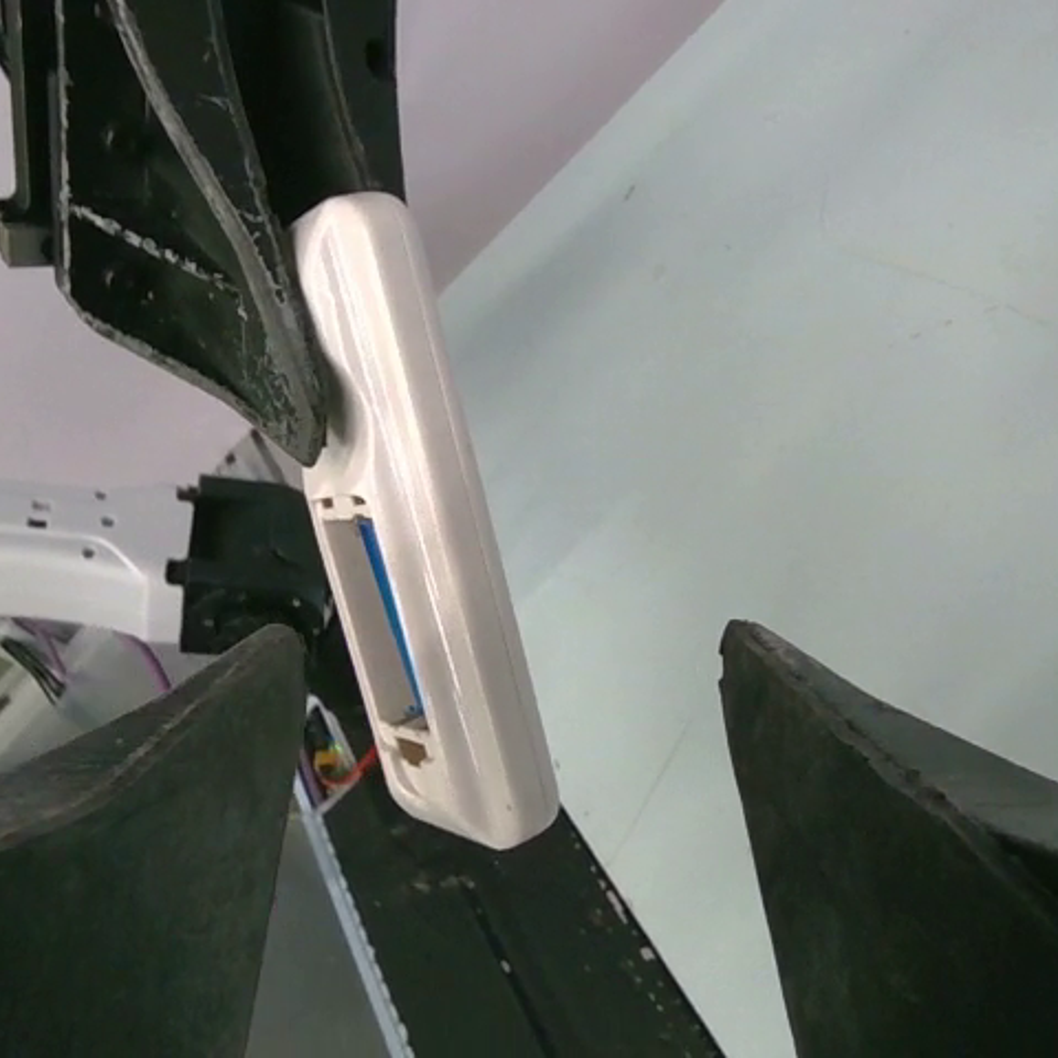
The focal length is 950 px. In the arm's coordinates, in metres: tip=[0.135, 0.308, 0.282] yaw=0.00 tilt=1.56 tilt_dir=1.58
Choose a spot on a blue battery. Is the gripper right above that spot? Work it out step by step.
Blue battery: at (384, 591)
Spot straight below the gripper: (967, 977)
Offset right in the picture ≈ -0.035 m
Offset up in the picture ≈ 0.027 m
Picture right, in the arm's axes = (cos(yaw), sin(yaw)) = (cos(0.00), sin(0.00)) = (1.000, 0.000)
Picture up, in the arm's axes = (-sin(yaw), cos(yaw)) = (0.000, 1.000)
Move = offset right × picture right + offset up × picture up = -0.035 × (1.000, 0.000) + 0.027 × (0.000, 1.000) = (-0.035, 0.027) m
Goal = tip + move = (0.135, 0.308) + (-0.035, 0.027) = (0.100, 0.335) m
Distance to move = √((-0.035)² + 0.027²) = 0.044 m
Lined up (within 0.02 m)? 0.044 ≥ 0.02, so no
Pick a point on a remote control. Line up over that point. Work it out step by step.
Remote control: at (430, 554)
Spot straight below the gripper: (967, 977)
Offset right in the picture ≈ -0.019 m
Offset up in the picture ≈ 0.026 m
Picture right, in the arm's axes = (cos(yaw), sin(yaw)) = (cos(0.00), sin(0.00)) = (1.000, 0.000)
Picture up, in the arm's axes = (-sin(yaw), cos(yaw)) = (0.000, 1.000)
Move = offset right × picture right + offset up × picture up = -0.019 × (1.000, 0.000) + 0.026 × (0.000, 1.000) = (-0.019, 0.026) m
Goal = tip + move = (0.135, 0.308) + (-0.019, 0.026) = (0.116, 0.334) m
Distance to move = √((-0.019)² + 0.026²) = 0.032 m
Lined up to begin with (within 0.02 m)? 0.032 ≥ 0.02, so no
